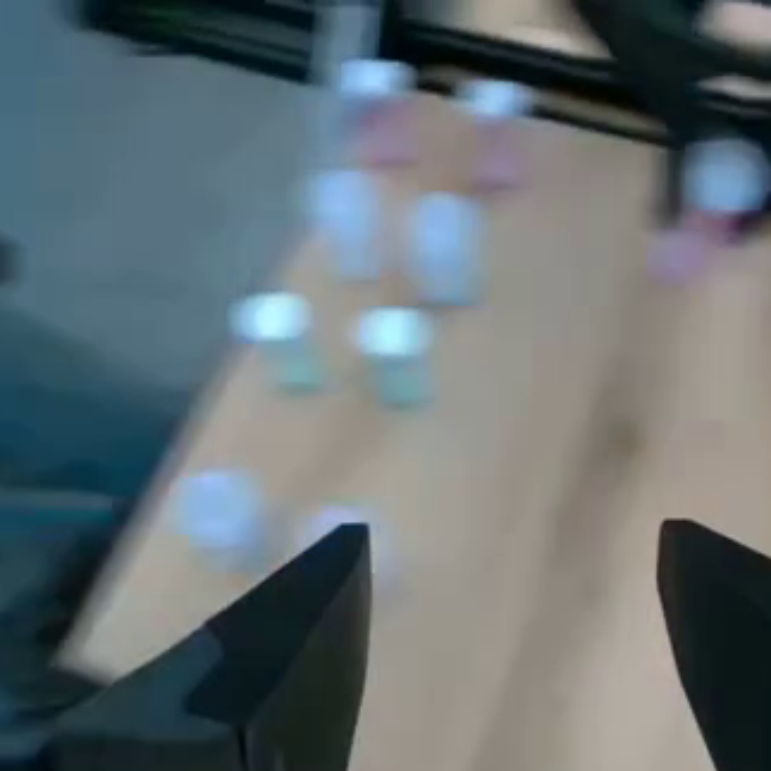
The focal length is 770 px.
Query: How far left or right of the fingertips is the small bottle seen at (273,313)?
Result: Maybe 10.4 centimeters to the left.
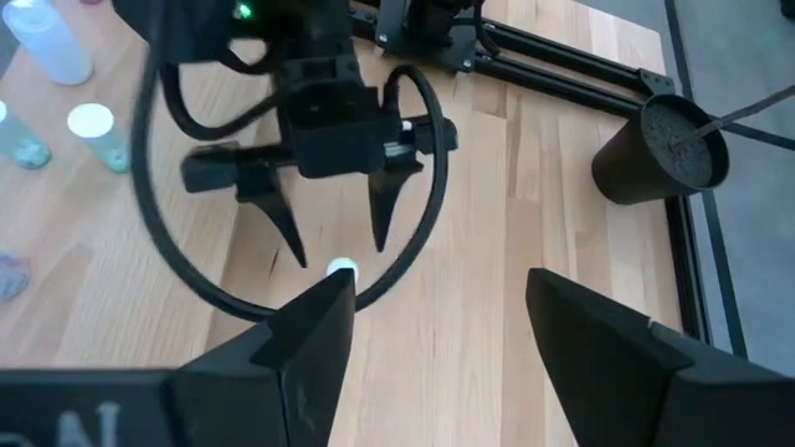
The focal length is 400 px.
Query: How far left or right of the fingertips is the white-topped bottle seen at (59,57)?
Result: Maybe 27.3 centimeters to the left.
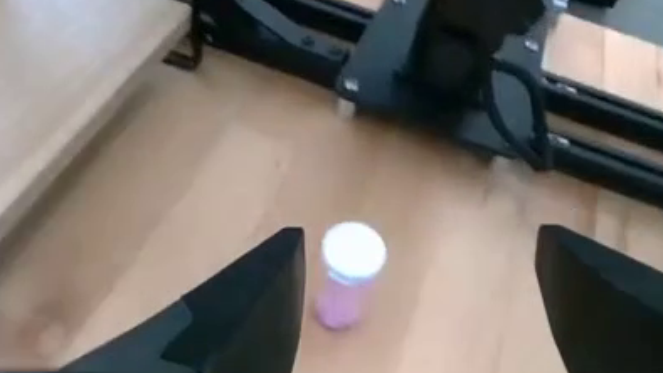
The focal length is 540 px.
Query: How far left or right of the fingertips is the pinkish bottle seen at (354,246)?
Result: Maybe 2.5 centimeters to the left.
